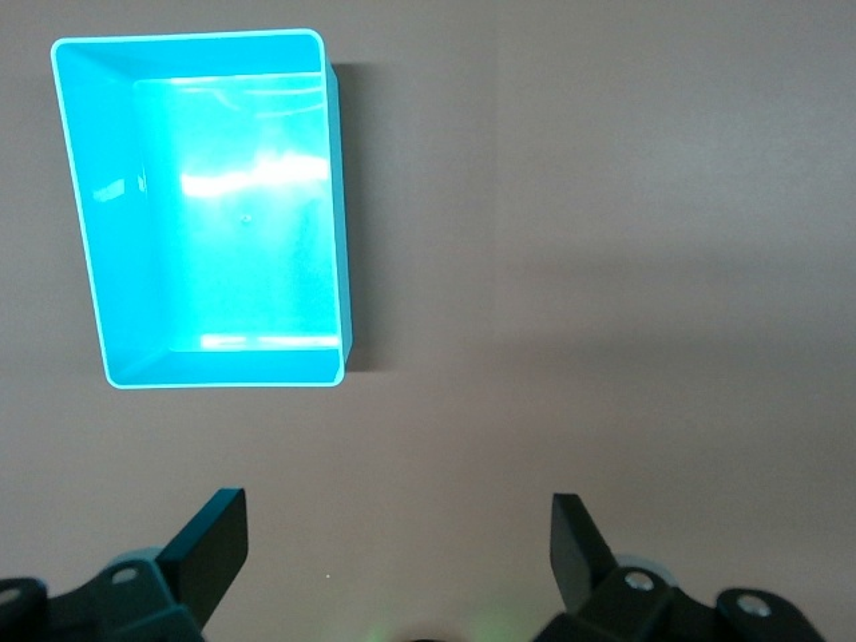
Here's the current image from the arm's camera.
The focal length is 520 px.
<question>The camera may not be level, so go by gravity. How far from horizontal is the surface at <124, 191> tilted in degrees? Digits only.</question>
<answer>85</answer>
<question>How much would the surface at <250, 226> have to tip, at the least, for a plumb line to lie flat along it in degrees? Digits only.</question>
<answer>90</answer>
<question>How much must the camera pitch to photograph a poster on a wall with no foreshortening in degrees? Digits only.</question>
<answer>78</answer>
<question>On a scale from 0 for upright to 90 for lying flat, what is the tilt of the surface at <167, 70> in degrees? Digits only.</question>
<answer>5</answer>
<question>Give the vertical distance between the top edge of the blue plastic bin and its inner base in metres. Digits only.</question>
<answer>0.096</answer>
